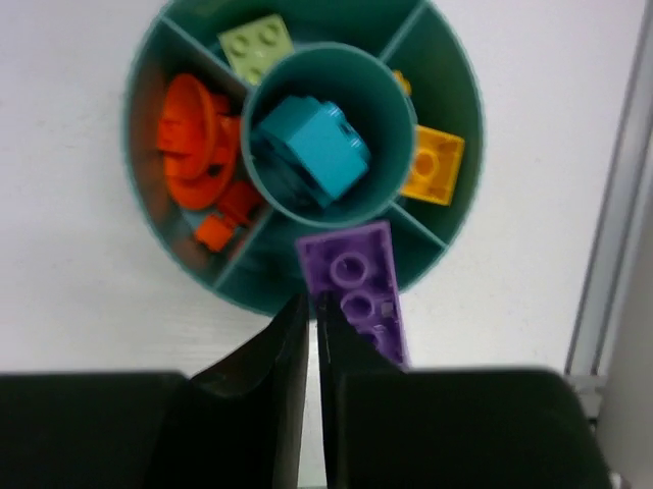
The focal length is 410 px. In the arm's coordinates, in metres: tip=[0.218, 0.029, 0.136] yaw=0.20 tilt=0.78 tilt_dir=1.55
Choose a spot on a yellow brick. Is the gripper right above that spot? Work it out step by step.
Yellow brick: pixel (434, 168)
Spot straight below the gripper: (283, 257)
Offset right in the picture ≈ 0.064 m
Offset up in the picture ≈ 0.050 m
Picture right, in the arm's axes = (cos(yaw), sin(yaw)) = (cos(0.20), sin(0.20)) = (0.980, 0.199)
Picture up, in the arm's axes = (-sin(yaw), cos(yaw)) = (-0.199, 0.980)
Move = offset right × picture right + offset up × picture up = 0.064 × (0.980, 0.199) + 0.050 × (-0.199, 0.980) = (0.053, 0.062) m
Target = tip + move = (0.218, 0.029) + (0.053, 0.062) = (0.271, 0.091) m
Distance to move = √(0.053² + 0.062²) = 0.082 m
Lined up (within 0.02 m)? 0.082 ≥ 0.02, so no
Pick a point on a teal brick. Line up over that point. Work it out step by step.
Teal brick: pixel (312, 154)
Spot straight below the gripper: (283, 257)
Offset right in the picture ≈ 0.002 m
Offset up in the picture ≈ 0.053 m
Picture right, in the arm's axes = (cos(yaw), sin(yaw)) = (cos(0.20), sin(0.20)) = (0.980, 0.199)
Picture up, in the arm's axes = (-sin(yaw), cos(yaw)) = (-0.199, 0.980)
Move = offset right × picture right + offset up × picture up = 0.002 × (0.980, 0.199) + 0.053 × (-0.199, 0.980) = (-0.009, 0.052) m
Target = tip + move = (0.218, 0.029) + (-0.009, 0.052) = (0.209, 0.081) m
Distance to move = √((-0.009)² + 0.052²) = 0.053 m
Lined up already (within 0.02 m)? 0.053 ≥ 0.02, so no
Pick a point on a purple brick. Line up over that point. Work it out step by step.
Purple brick: pixel (351, 289)
Spot straight below the gripper: (283, 257)
Offset right in the picture ≈ 0.012 m
Offset up in the picture ≈ 0.005 m (measured in the arm's xy plane; from this camera angle, the point appears below the landing spot)
Picture right, in the arm's axes = (cos(yaw), sin(yaw)) = (cos(0.20), sin(0.20)) = (0.980, 0.199)
Picture up, in the arm's axes = (-sin(yaw), cos(yaw)) = (-0.199, 0.980)
Move = offset right × picture right + offset up × picture up = 0.012 × (0.980, 0.199) + 0.005 × (-0.199, 0.980) = (0.011, 0.007) m
Target = tip + move = (0.218, 0.029) + (0.011, 0.007) = (0.229, 0.036) m
Distance to move = √(0.011² + 0.007²) = 0.013 m
Lined up already (within 0.02 m)? 0.013 < 0.02, so yes
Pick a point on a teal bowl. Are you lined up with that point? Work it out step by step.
Teal bowl: pixel (184, 255)
Spot straight below the gripper: (283, 257)
Offset right in the picture ≈ -0.050 m
Offset up in the picture ≈ 0.014 m
Picture right, in the arm's axes = (cos(yaw), sin(yaw)) = (cos(0.20), sin(0.20)) = (0.980, 0.199)
Picture up, in the arm's axes = (-sin(yaw), cos(yaw)) = (-0.199, 0.980)
Move = offset right × picture right + offset up × picture up = -0.050 × (0.980, 0.199) + 0.014 × (-0.199, 0.980) = (-0.052, 0.004) m
Target = tip + move = (0.218, 0.029) + (-0.052, 0.004) = (0.166, 0.033) m
Distance to move = √((-0.052)² + 0.004²) = 0.052 m
Lined up (within 0.02 m)? 0.052 ≥ 0.02, so no
